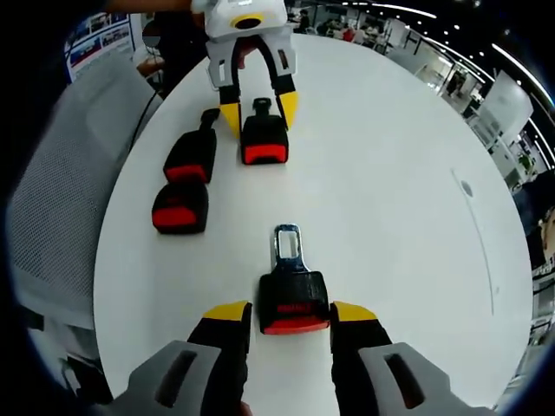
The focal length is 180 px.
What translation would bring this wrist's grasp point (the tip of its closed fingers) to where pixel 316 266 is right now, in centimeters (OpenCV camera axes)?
(2.5, -1.5, 3.4)

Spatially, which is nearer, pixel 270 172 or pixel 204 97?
pixel 270 172

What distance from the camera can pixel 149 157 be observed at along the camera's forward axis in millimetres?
208

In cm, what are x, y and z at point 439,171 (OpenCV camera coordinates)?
(29.0, -8.1, 24.4)

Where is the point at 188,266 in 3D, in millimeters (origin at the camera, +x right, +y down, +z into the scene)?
(-88, 48, 149)

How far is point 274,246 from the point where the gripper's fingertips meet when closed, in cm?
5.2

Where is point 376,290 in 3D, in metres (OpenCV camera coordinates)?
(0.090, 0.074, 0.151)

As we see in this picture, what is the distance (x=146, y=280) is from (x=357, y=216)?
0.757 ft

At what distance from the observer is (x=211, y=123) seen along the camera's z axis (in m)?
0.233

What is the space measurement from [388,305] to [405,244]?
0.236ft

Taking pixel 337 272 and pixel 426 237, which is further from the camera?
pixel 426 237

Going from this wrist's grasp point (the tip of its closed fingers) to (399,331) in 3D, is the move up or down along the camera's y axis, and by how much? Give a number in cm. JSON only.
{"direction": "down", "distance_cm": 5.7}

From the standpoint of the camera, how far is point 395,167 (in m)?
0.228

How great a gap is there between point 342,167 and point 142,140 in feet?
1.049

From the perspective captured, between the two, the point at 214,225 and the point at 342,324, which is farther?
the point at 214,225

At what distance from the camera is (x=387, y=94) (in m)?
0.372

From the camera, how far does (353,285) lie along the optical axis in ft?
0.501

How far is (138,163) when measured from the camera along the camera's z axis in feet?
0.664

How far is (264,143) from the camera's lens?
0.182m

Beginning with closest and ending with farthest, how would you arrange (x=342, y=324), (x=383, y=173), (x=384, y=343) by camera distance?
(x=384, y=343) < (x=342, y=324) < (x=383, y=173)

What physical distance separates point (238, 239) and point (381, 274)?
14.4cm

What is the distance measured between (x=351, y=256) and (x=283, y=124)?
0.540 feet

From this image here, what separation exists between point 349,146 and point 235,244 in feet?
0.655

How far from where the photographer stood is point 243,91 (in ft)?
0.976

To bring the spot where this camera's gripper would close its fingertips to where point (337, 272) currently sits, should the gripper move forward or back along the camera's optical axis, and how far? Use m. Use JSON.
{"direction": "forward", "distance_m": 0.032}

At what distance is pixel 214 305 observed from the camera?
136 millimetres

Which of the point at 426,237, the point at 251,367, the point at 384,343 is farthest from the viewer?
the point at 426,237
